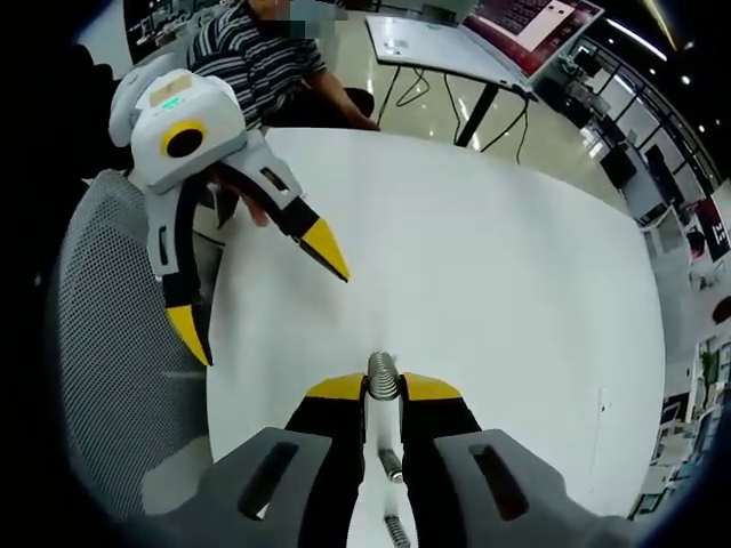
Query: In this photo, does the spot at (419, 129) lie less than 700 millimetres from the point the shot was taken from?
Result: no
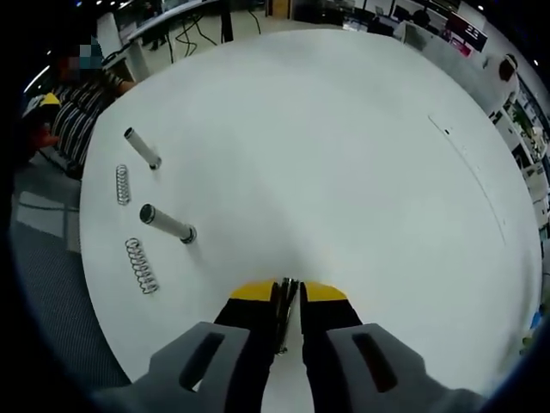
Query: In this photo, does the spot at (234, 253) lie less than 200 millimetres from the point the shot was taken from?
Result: yes
